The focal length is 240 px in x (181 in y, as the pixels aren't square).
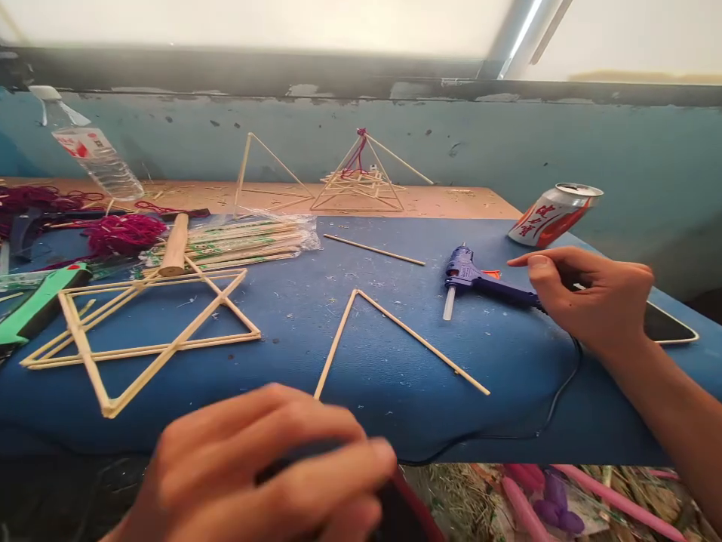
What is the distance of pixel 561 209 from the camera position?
36.1 cm

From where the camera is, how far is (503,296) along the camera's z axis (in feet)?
1.05

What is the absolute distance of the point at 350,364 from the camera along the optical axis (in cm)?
22.3

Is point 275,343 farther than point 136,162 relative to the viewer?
No

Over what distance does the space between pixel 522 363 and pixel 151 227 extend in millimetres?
500

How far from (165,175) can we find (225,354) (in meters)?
0.67

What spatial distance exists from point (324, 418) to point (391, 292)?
0.724 ft

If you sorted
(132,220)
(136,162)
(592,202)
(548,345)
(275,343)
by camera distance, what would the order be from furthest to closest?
(136,162)
(592,202)
(132,220)
(548,345)
(275,343)

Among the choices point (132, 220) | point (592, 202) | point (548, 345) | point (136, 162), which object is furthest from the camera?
point (136, 162)

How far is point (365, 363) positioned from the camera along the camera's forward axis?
0.23m

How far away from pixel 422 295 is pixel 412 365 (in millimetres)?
114

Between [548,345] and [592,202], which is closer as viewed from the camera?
[548,345]

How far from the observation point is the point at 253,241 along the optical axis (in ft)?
1.12

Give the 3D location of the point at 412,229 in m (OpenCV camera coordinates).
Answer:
(0.089, -0.098, 0.439)

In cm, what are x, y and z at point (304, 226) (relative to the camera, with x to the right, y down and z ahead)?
(-9.4, -9.6, 37.9)

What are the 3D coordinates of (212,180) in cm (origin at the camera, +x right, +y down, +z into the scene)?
(-39.2, -31.6, 58.9)

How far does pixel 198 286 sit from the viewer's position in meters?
0.28

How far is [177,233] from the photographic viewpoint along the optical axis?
316mm

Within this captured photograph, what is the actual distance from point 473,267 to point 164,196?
0.62 metres

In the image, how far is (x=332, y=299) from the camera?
287 mm

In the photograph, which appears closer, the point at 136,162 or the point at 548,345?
the point at 548,345

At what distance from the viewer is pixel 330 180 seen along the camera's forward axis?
18.22 inches

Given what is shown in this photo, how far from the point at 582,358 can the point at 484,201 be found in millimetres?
472
